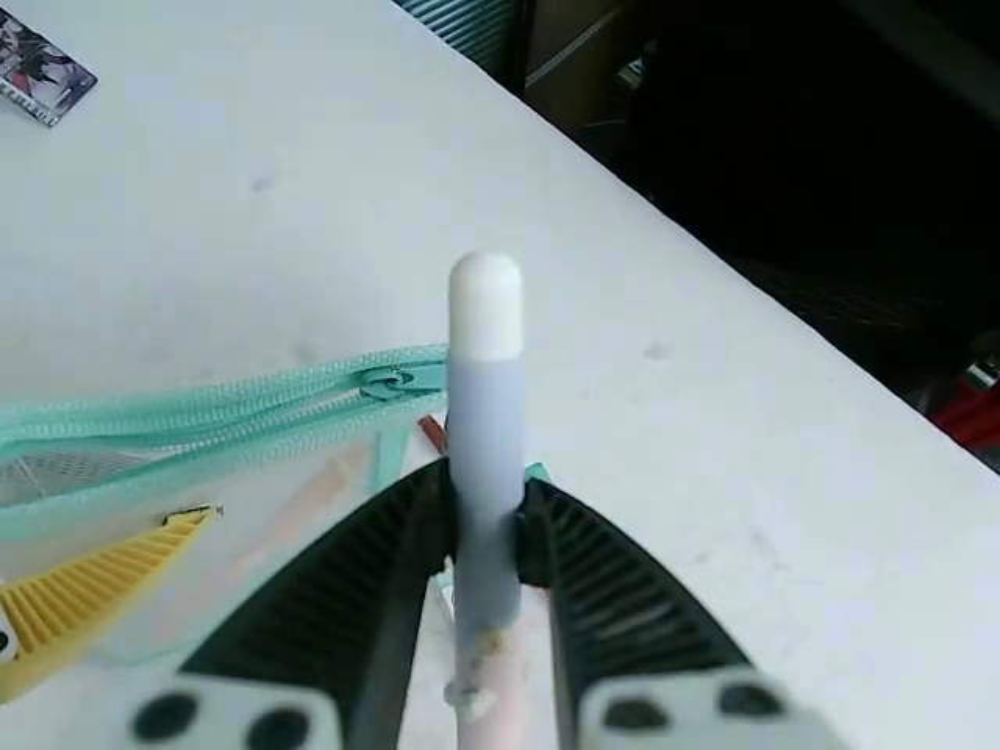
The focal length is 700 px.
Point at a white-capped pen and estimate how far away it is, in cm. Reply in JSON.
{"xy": [486, 392], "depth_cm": 12.7}
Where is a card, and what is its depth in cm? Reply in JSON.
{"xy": [35, 80], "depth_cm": 42.0}
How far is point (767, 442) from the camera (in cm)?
44.7
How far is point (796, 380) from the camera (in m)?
0.470
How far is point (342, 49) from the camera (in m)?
0.502
